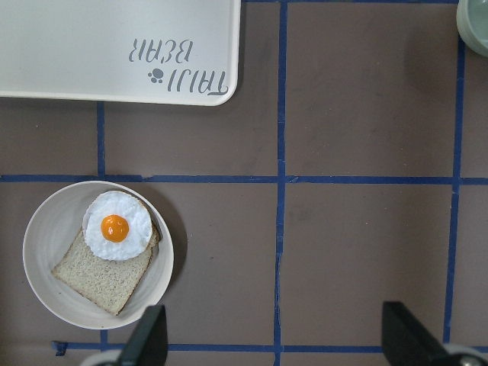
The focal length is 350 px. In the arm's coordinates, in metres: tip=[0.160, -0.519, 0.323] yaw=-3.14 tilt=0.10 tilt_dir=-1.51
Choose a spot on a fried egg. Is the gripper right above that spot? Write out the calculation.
Fried egg: pixel (117, 225)
Spot straight below the gripper: (256, 223)
Gap right in the picture ≈ -0.178 m
Gap up in the picture ≈ 0.004 m
Picture right, in the arm's axes = (cos(yaw), sin(yaw)) = (cos(-3.14), sin(-3.14)) = (-1.000, -0.002)
Picture up, in the arm's axes = (-sin(yaw), cos(yaw)) = (0.002, -1.000)
Move = gap right × picture right + gap up × picture up = -0.178 × (-1.000, -0.002) + 0.004 × (0.002, -1.000) = (0.178, -0.004) m
New position = tip + move = (0.160, -0.519) + (0.178, -0.004) = (0.338, -0.523) m
Length of the move = √(0.178² + (-0.004)²) = 0.178 m
Lined up (within 0.02 m)? 0.178 ≥ 0.02, so no
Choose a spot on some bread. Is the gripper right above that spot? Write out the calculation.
Bread: pixel (107, 282)
Spot straight below the gripper: (256, 223)
Gap right in the picture ≈ -0.200 m
Gap up in the picture ≈ -0.074 m
Picture right, in the arm's axes = (cos(yaw), sin(yaw)) = (cos(-3.14), sin(-3.14)) = (-1.000, -0.002)
Picture up, in the arm's axes = (-sin(yaw), cos(yaw)) = (0.002, -1.000)
Move = gap right × picture right + gap up × picture up = -0.200 × (-1.000, -0.002) + (-0.074) × (0.002, -1.000) = (0.200, 0.074) m
New position = tip + move = (0.160, -0.519) + (0.200, 0.074) = (0.360, -0.445) m
Length of the move = √(0.200² + 0.074²) = 0.213 m
Lined up (within 0.02 m)? 0.213 ≥ 0.02, so no
